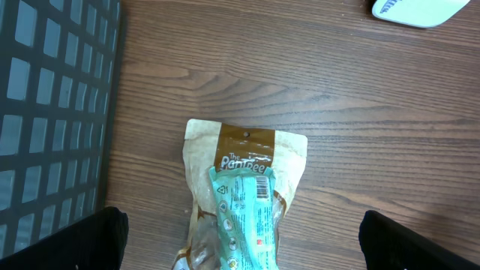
Query: Along the approach direction, how far is the teal packet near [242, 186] past the fingertips? Round it.
Result: 6 in.
Query: Give the horizontal offset in the image from the fingertips to the barcode. Round it.
Result: 1 in right.
